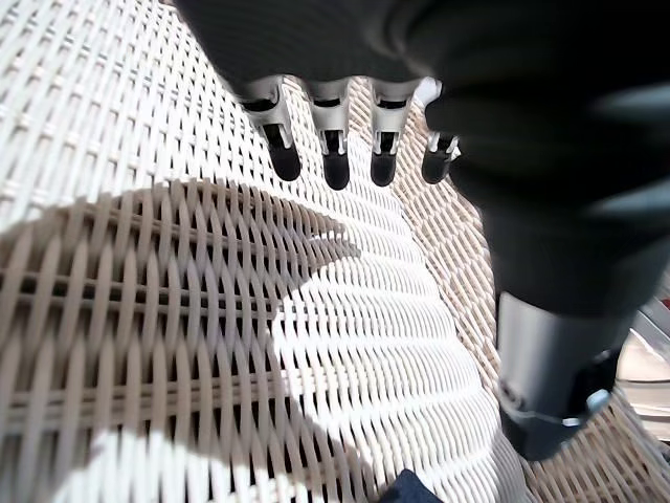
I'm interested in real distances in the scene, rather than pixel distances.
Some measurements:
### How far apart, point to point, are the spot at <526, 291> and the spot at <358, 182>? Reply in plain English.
They're about 8.0 inches apart.

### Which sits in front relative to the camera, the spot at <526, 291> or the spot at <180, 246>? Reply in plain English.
the spot at <526, 291>

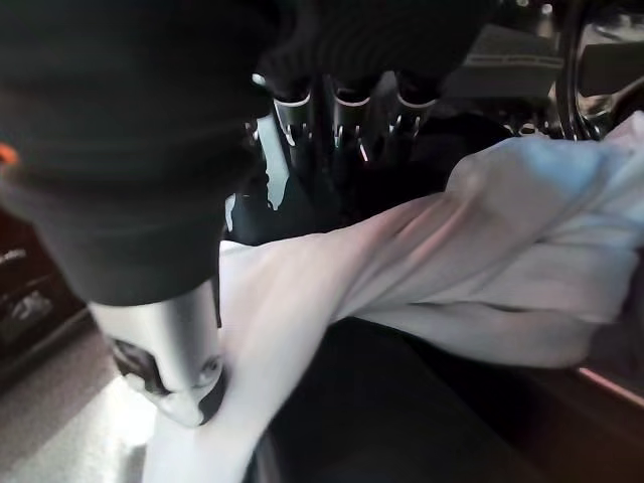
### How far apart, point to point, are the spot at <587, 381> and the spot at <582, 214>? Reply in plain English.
They're about 2.4 inches apart.

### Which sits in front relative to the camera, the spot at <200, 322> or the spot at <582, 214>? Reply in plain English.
the spot at <200, 322>

